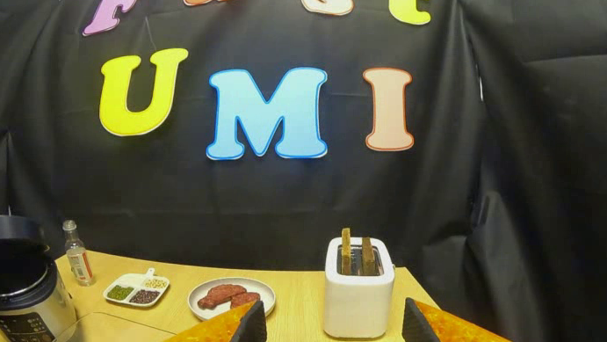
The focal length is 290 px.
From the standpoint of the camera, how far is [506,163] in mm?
715

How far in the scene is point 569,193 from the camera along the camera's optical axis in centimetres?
47.6

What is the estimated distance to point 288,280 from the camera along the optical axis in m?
0.700

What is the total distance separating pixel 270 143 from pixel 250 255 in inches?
15.63

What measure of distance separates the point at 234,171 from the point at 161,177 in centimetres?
24.4

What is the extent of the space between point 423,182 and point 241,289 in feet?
2.218

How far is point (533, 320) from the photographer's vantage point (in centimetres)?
47.3

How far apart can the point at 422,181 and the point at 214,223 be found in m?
0.691

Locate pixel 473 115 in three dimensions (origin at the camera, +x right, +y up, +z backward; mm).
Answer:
(570, 225, -824)

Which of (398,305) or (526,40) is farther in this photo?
(526,40)

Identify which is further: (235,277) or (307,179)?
(307,179)

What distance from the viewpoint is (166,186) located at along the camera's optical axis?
2.684ft

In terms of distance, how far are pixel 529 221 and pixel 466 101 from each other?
1.643ft

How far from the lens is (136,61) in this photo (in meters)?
0.776

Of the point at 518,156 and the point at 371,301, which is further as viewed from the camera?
the point at 518,156

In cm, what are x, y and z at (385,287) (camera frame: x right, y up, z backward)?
(12.8, -21.1, -40.6)

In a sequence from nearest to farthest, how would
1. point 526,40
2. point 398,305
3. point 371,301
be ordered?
point 371,301 < point 398,305 < point 526,40

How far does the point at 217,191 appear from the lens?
2.734 ft

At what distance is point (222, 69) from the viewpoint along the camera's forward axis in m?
0.826

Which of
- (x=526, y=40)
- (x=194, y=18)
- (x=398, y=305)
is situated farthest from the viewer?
(x=194, y=18)

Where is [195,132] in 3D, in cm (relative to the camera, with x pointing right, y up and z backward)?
(-33.5, 13.7, -82.3)

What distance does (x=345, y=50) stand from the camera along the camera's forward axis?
857mm

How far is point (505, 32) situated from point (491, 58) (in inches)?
5.18
